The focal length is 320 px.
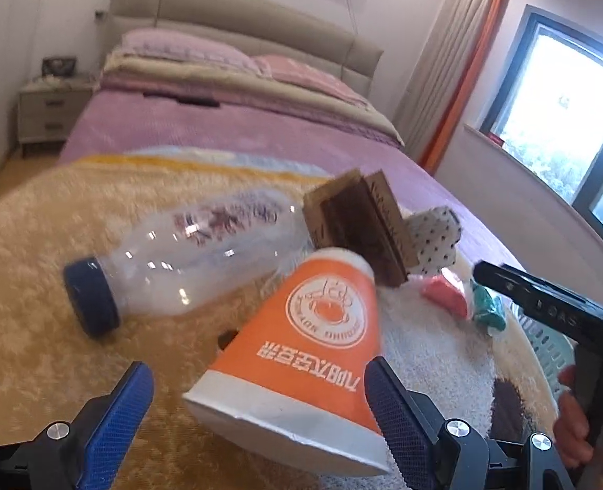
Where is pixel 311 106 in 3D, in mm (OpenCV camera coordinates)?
(69, -709, 1551)

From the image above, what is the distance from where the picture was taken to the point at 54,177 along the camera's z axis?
0.689 feet

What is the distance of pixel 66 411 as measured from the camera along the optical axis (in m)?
0.10

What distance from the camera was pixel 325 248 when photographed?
0.20 metres

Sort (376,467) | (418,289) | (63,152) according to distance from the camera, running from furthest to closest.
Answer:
(63,152) → (418,289) → (376,467)

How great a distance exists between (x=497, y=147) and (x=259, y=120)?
5.510ft

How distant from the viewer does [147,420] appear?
0.386ft

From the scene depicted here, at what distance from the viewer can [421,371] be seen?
0.693 ft

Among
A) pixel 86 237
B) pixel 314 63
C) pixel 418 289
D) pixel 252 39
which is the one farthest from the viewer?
pixel 314 63

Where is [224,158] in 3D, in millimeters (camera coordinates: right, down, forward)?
(-85, -99, 351)

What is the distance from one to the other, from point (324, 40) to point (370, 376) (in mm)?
2311

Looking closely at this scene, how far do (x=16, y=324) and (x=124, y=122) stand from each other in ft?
3.04

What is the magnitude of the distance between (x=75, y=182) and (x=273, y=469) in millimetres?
253

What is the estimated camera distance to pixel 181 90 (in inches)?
47.12

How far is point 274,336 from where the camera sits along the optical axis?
5.55 inches

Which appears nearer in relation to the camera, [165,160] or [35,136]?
[165,160]

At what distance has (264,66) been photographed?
1477mm

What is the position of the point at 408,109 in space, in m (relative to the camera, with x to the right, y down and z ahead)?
(0.923, -1.150, 2.467)

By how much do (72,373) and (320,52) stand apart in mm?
2313

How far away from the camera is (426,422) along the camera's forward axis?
0.07 meters

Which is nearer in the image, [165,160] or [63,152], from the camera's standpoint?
[165,160]

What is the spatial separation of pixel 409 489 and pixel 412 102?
9.150ft

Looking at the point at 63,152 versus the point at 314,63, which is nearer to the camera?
the point at 63,152
